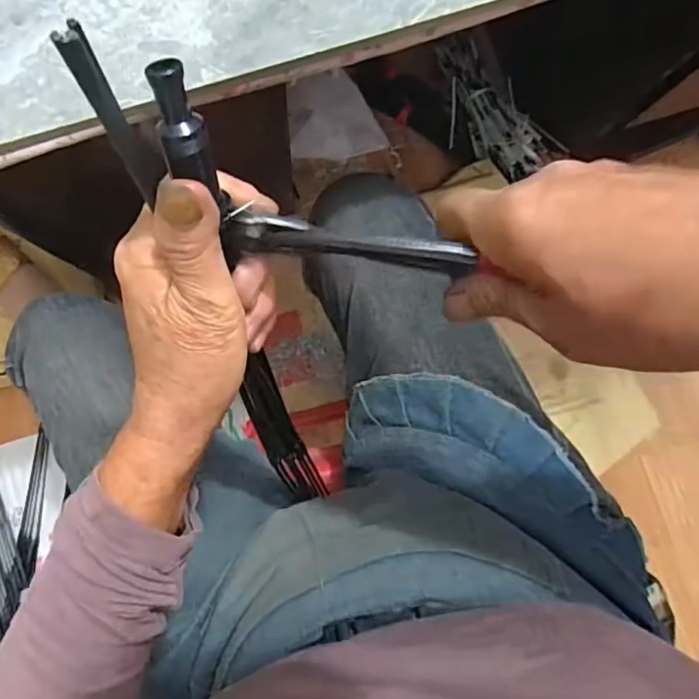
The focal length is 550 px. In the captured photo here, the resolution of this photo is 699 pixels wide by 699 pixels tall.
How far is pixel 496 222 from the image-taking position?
0.19 m

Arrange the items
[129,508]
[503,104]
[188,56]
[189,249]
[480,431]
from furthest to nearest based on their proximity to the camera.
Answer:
[503,104], [480,431], [188,56], [129,508], [189,249]

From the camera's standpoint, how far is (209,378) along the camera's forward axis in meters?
0.22

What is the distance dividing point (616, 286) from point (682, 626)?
1.25 m

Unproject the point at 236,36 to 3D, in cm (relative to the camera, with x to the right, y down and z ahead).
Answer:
(-7.3, -20.0, 32.9)

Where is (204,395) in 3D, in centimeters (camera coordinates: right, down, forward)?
(-6.3, 1.9, 22.7)

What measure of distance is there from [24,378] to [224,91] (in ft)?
1.03

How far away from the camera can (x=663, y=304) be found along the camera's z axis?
0.536 ft

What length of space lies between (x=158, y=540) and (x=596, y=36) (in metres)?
1.06

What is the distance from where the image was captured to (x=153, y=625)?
0.27 meters

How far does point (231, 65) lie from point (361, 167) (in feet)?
2.77

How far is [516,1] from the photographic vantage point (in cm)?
36.2

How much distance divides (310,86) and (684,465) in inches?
39.92

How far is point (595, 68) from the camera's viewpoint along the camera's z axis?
3.177 ft

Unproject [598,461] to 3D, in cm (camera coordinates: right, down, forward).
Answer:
(45.4, 20.3, 115.2)

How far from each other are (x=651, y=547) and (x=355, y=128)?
3.279 ft

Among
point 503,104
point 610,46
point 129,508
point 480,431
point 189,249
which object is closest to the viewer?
point 189,249

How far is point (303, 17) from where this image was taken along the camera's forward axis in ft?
1.10

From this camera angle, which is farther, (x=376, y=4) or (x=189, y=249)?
(x=376, y=4)

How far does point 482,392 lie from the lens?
18.64 inches

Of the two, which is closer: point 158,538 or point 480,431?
point 158,538

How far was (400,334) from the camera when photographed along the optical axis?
49.3 centimetres

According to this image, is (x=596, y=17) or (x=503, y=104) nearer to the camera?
(x=596, y=17)
